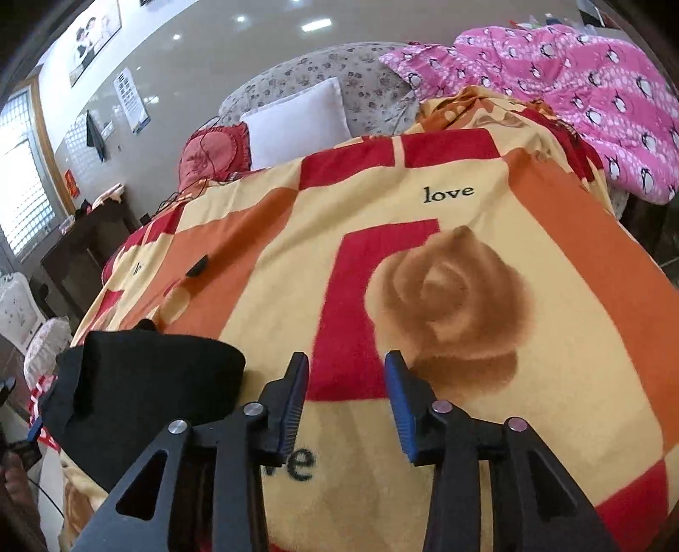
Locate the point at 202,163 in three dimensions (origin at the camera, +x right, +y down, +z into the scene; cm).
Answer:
(-55.2, -50.0, 82.0)

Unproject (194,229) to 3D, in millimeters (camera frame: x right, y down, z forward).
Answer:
(-225, -93, 339)

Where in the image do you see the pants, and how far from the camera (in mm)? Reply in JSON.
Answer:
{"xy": [144, 390], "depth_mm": 110}

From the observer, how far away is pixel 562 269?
0.13 metres

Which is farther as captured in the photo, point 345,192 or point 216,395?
point 345,192

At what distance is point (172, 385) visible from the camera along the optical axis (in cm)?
11.5

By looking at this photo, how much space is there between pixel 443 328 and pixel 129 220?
7.324 feet

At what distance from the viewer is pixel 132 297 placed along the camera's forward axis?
0.973ft

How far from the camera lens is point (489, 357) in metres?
0.11

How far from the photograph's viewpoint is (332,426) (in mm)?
111

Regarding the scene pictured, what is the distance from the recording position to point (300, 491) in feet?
0.29

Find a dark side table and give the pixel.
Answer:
(81,242)

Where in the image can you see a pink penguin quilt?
(573, 93)

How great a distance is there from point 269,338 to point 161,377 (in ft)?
0.25

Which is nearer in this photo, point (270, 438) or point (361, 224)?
point (270, 438)

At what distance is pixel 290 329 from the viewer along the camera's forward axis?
0.17m

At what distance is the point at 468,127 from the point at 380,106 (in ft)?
1.72

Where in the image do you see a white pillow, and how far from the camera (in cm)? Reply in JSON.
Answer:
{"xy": [297, 119], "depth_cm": 71.5}

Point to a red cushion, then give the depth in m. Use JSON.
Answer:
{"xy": [212, 153], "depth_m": 0.798}

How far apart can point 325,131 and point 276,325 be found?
761 millimetres

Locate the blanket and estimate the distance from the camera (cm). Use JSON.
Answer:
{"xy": [446, 276], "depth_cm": 15.9}

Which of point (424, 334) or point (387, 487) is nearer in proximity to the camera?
point (387, 487)

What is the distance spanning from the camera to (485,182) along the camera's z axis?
22.0cm
